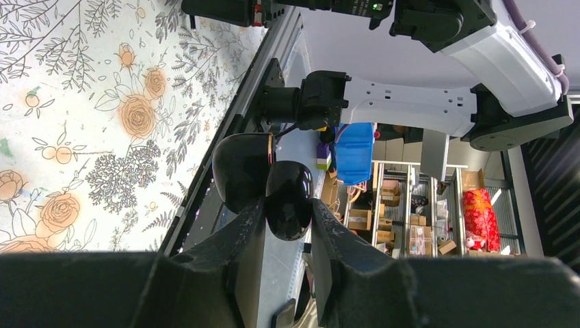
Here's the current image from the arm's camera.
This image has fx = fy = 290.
Q1. How far apart, point to point, are pixel (89, 100) and the glossy black charging case at (289, 195), in m? Round it.
A1. Roughly 0.21 m.

Q2. how far between pixel (447, 234) and pixel (505, 195)
Give it in m. Round it.
A2. Best guess: 1.08 m.

Q3. So how far away from us is pixel (103, 177) in this picture, in m? Round it.
A3. About 0.25 m from the camera.

Q4. Which one's nearer, the glossy black charging case at (289, 195) or pixel (356, 302)?
A4. Should be pixel (356, 302).

Q5. From where this photo was taken, how far away is pixel (447, 234), in m? Round it.
A5. 3.70 m or so.

Q6. How far is pixel (408, 54) from me, looking through this camera, in m? Round it.
A6. Depth: 0.73 m.

Q7. Check which of pixel (505, 195) and pixel (89, 100) is farther from the camera.
A7. Pixel (505, 195) is further away.

Q8. Any idea how far pixel (103, 177) is from pixel (549, 165), in m? Round it.
A8. ~4.69 m

